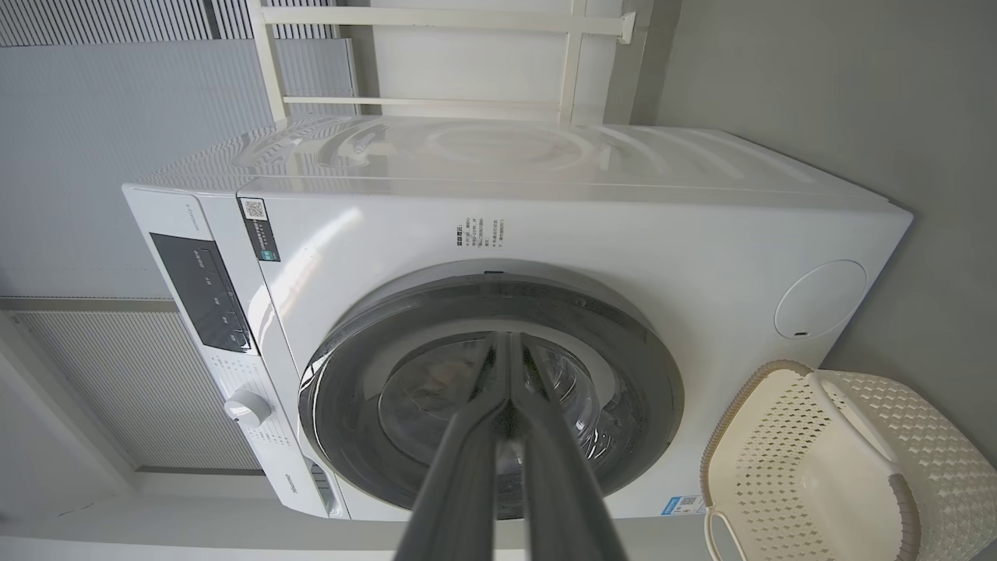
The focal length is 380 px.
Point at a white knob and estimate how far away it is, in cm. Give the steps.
Position in the image: (247, 410)
Endpoints: (230, 398), (264, 419)
Size in the image = sqrt((264 - 230)^2 + (419 - 398)^2) = 40 px
Actual size ≈ 4.8 cm
Distance = focal length * actual size / size in the image = 380 * 4.8 / 40 = 45.6 cm
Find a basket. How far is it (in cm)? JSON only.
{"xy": [846, 476], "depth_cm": 44.7}
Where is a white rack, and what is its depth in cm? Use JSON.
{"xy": [572, 24], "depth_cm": 87.0}
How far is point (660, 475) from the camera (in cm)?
57.2
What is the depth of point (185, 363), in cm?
114.6
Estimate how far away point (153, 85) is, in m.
0.830
